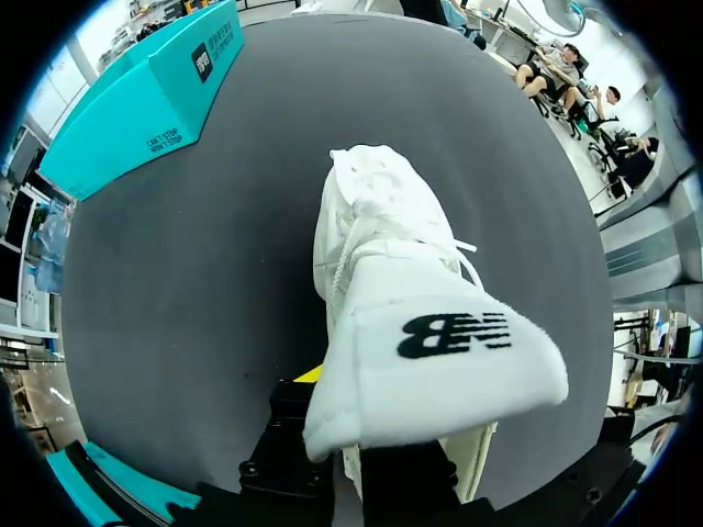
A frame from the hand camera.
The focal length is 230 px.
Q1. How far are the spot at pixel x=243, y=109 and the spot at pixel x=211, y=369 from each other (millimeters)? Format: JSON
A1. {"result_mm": 300}

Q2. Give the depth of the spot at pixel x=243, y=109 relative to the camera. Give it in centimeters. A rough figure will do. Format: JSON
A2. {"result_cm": 22}

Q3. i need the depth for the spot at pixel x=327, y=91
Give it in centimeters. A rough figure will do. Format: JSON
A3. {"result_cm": 24}

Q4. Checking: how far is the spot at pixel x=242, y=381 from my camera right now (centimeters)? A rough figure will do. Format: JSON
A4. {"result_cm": 16}

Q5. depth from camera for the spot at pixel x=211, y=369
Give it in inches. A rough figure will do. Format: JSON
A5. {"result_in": 6}

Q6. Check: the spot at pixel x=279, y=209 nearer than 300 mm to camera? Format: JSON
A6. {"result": true}

